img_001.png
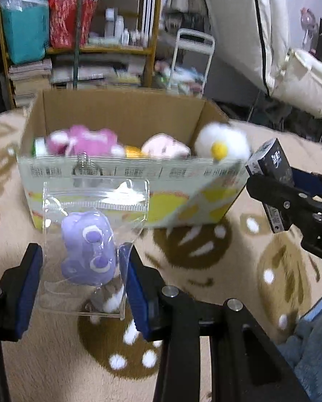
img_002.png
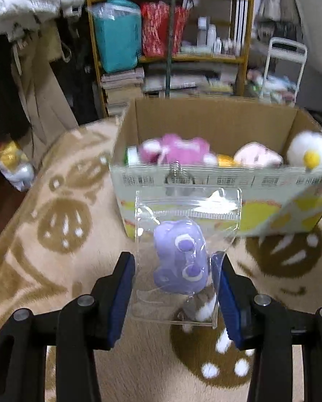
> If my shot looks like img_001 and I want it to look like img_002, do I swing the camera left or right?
Left
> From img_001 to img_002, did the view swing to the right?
No
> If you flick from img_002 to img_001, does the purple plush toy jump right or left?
Left
